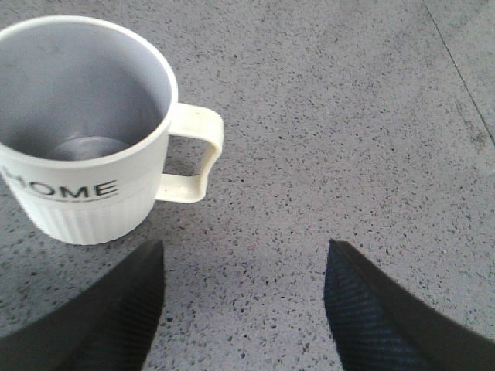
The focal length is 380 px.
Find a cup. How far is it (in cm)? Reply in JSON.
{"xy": [91, 111], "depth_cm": 24.2}
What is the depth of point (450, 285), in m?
0.27
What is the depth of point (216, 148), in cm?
18.7
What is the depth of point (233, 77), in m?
0.32
